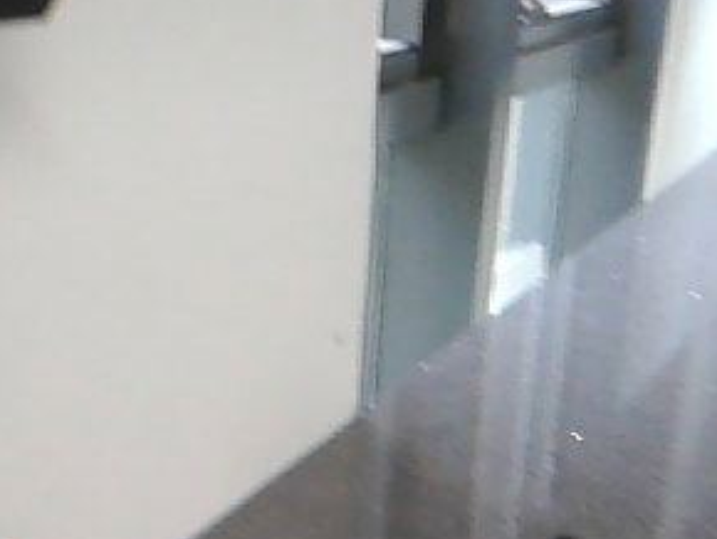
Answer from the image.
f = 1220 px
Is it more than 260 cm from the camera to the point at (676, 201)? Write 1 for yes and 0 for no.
0

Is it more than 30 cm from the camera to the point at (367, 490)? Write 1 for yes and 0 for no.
1

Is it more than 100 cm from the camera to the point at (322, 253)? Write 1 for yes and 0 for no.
0

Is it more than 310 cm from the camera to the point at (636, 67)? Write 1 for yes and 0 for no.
0

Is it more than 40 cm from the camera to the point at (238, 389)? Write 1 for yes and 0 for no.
1

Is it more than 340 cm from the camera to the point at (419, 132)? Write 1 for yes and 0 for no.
0

